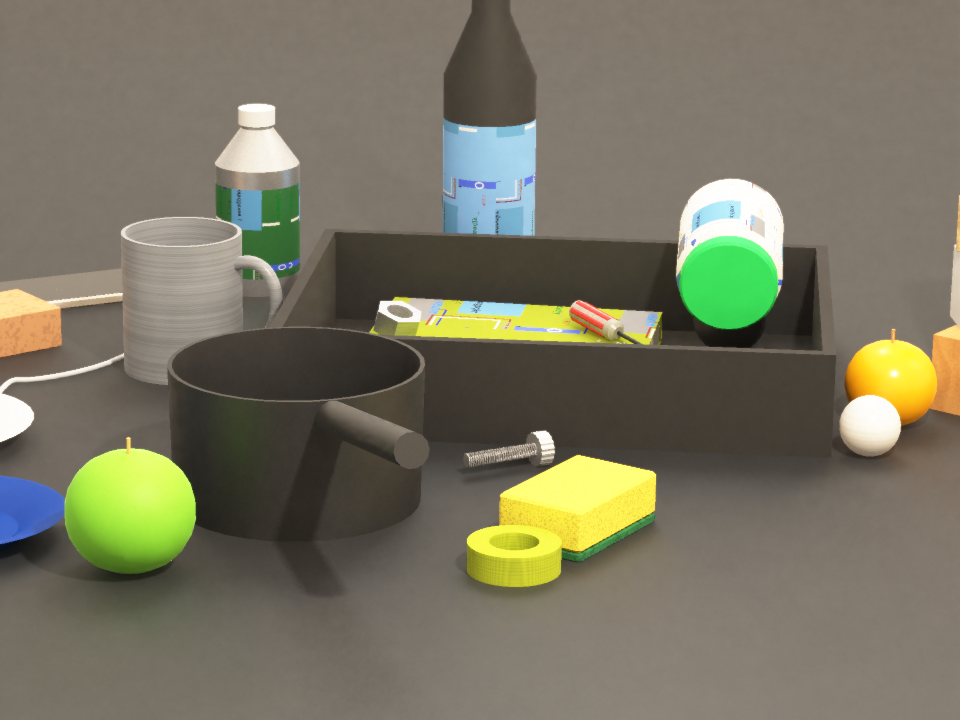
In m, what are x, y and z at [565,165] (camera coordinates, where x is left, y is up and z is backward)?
(-0.084, 0.192, -2.924)

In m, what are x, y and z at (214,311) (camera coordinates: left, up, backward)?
(0.198, 0.036, -2.216)

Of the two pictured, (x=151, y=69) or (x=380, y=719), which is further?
(x=151, y=69)

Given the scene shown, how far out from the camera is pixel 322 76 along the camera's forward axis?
10.917ft

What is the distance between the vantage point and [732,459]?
6.800 feet

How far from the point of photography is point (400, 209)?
9.012 feet

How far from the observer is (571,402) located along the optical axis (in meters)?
2.085

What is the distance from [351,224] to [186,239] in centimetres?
42.6

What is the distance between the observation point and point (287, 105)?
3178mm

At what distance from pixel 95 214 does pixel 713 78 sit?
895 millimetres

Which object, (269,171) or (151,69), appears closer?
(269,171)

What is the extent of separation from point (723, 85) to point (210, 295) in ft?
3.998

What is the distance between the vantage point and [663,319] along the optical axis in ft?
7.753

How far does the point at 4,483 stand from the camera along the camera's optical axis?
1.964 metres

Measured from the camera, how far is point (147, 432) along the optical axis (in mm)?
2116

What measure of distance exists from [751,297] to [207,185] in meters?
0.791

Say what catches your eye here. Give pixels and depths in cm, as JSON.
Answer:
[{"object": "bolt", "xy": [531, 450], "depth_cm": 204.6}]

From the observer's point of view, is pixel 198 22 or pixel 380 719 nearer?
pixel 380 719
